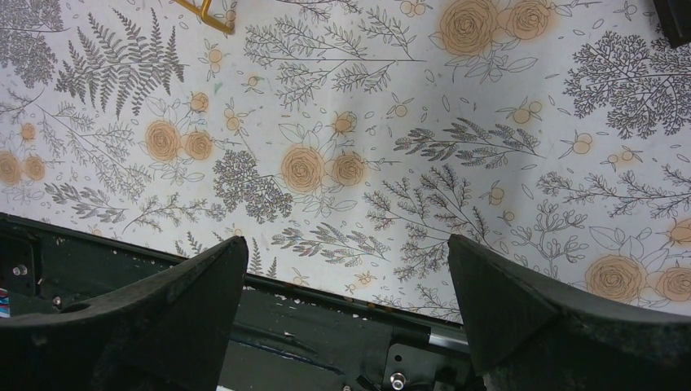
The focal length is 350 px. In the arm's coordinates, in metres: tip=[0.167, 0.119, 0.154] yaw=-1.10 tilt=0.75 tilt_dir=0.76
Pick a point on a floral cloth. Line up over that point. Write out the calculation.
Floral cloth: at (358, 129)
Spot straight below the gripper: (395, 193)
Gap right in the image ≈ -0.031 m
Gap up in the image ≈ 0.052 m
Image right, in the arm's axes = (cos(yaw), sin(yaw)) = (cos(-1.10), sin(-1.10)) = (0.454, -0.891)
Image up, in the arm's axes = (-sin(yaw), cos(yaw)) = (0.891, 0.454)
Move = gap right × image right + gap up × image up = -0.031 × (0.454, -0.891) + 0.052 × (0.891, 0.454) = (0.032, 0.051) m
New position = tip + move = (0.167, 0.119) + (0.032, 0.051) = (0.199, 0.170) m
Length of the move = √(0.032² + 0.051²) = 0.060 m
Lined up to begin with (within 0.02 m)? 0.060 ≥ 0.02, so no
